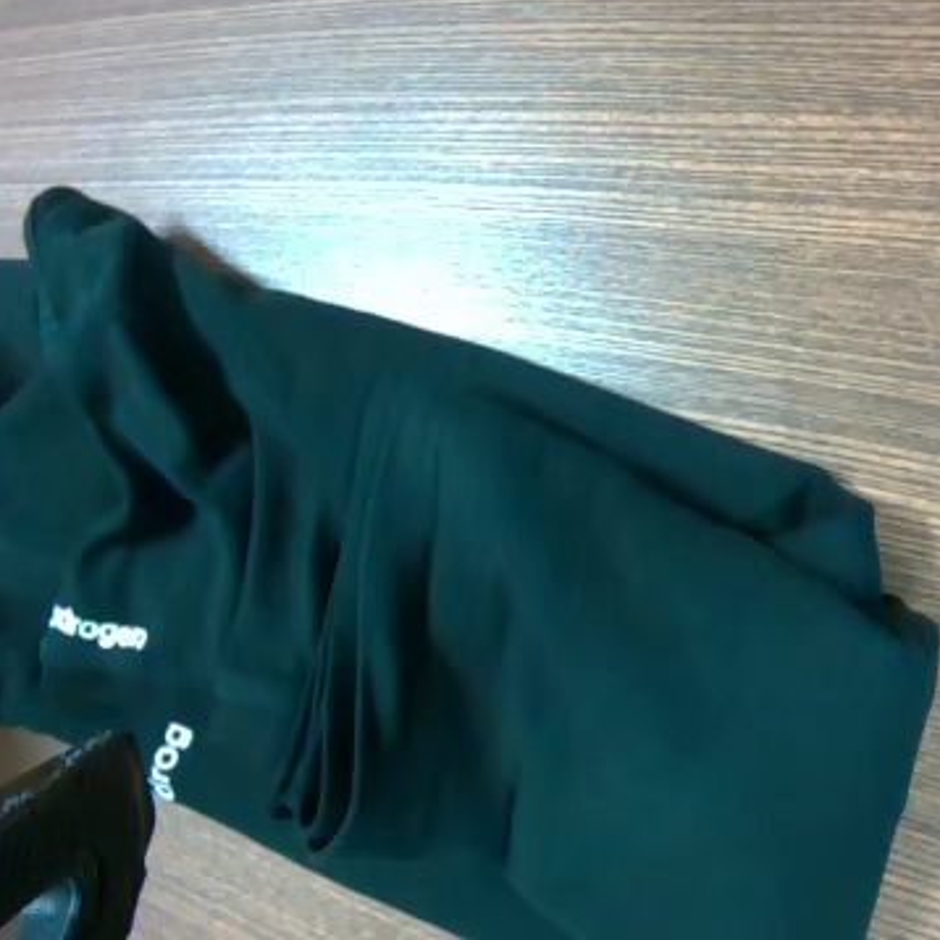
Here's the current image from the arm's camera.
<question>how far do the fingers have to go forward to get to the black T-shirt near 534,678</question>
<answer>approximately 13.3 cm</answer>
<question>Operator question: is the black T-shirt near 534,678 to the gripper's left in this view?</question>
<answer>yes</answer>
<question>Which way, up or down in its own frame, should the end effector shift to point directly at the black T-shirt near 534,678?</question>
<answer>down</answer>
